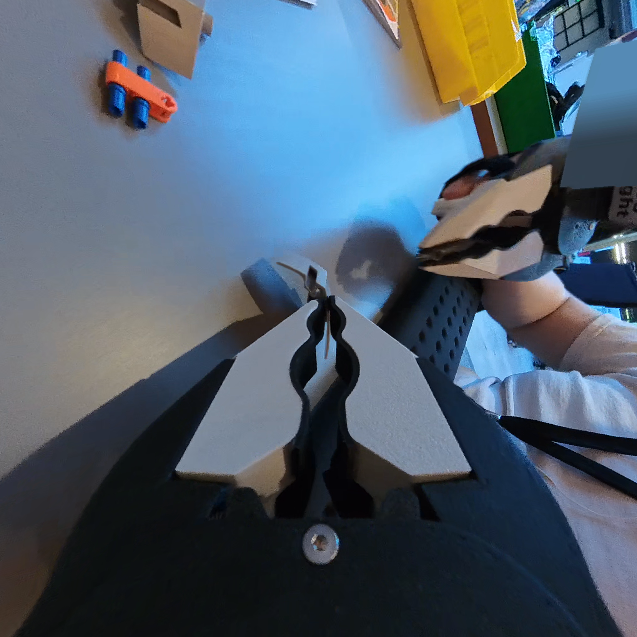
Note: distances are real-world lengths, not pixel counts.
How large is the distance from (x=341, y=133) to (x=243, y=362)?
0.719 feet

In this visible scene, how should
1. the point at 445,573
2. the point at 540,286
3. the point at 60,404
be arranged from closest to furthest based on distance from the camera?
1. the point at 445,573
2. the point at 60,404
3. the point at 540,286

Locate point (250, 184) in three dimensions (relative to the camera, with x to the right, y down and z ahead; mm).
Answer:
(-35, -70, 166)

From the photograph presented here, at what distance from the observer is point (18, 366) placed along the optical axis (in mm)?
91

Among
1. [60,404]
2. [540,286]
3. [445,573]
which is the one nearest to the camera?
[445,573]

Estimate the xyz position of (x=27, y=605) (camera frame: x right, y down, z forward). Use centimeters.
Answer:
(-7.7, 7.6, 8.3)

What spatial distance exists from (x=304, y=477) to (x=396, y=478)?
0.285 ft

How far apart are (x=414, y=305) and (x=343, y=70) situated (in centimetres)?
20.3

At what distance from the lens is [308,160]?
0.679ft

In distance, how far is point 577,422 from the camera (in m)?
0.28

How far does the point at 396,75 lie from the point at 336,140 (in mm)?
195

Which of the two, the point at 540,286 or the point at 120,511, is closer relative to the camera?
the point at 120,511

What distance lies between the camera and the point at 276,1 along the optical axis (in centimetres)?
20.9

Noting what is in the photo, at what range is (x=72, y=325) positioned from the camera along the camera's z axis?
101mm

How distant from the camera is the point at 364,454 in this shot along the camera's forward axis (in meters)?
0.07

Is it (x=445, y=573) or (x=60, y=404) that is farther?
(x=60, y=404)

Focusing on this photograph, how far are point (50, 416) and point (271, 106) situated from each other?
0.622 ft

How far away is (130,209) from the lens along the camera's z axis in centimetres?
12.1

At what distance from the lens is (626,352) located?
13.74 inches

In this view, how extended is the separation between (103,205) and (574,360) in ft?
1.66

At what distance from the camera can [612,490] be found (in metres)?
0.23

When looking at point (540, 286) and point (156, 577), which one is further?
point (540, 286)

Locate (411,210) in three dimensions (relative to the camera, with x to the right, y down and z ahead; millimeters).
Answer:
(97, -112, 322)
